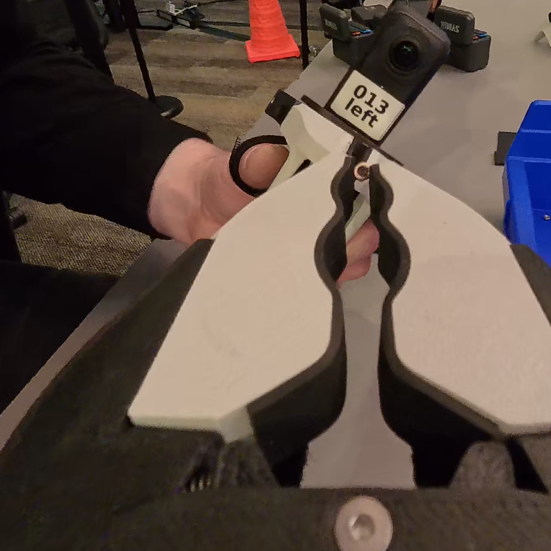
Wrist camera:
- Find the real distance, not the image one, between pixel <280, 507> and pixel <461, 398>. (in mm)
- 28 mm
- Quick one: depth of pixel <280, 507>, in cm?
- 5.8 cm
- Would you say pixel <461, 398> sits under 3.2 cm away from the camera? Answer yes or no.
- no
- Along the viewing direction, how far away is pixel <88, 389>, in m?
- 0.078 m
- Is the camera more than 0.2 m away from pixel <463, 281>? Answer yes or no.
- no
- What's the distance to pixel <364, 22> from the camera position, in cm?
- 81.2 cm
